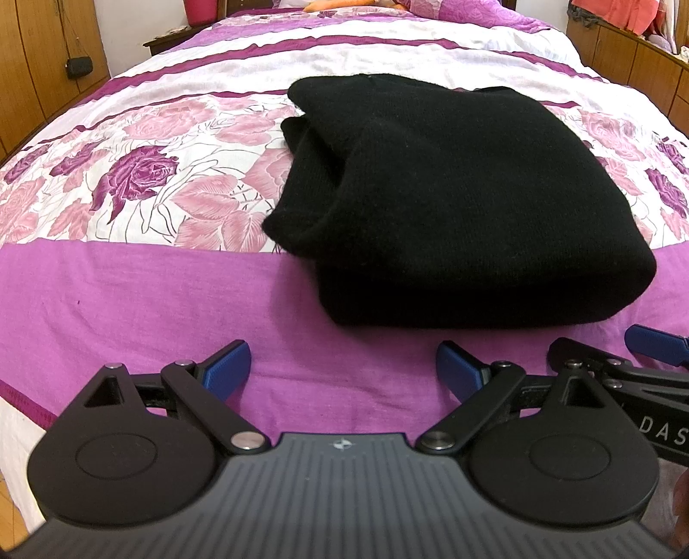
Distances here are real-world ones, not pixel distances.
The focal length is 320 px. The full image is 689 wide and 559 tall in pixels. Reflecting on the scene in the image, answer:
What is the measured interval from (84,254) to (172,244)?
80 mm

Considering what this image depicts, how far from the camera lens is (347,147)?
13.8cm

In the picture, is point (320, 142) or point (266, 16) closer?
point (320, 142)

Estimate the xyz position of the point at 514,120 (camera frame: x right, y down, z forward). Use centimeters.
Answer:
(11.1, -9.7, 17.2)

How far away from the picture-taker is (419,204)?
0.401 feet

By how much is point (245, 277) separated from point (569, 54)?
1.11 metres

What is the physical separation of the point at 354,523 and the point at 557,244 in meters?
0.13

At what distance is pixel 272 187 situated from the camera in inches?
8.31

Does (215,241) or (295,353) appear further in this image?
(215,241)

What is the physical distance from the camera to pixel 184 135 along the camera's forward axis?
26.7 cm

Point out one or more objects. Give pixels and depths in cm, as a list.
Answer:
- black knit garment (465,193): 13.2 cm

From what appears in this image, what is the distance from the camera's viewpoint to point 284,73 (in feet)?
1.28

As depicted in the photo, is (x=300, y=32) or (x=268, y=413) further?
(x=300, y=32)

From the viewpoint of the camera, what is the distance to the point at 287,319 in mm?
154

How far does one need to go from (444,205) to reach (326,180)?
0.177 feet

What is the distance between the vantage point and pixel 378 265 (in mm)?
118

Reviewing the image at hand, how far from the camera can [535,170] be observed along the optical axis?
0.15 metres

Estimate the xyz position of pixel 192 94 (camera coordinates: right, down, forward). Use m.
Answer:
(-0.209, -0.242, 0.361)
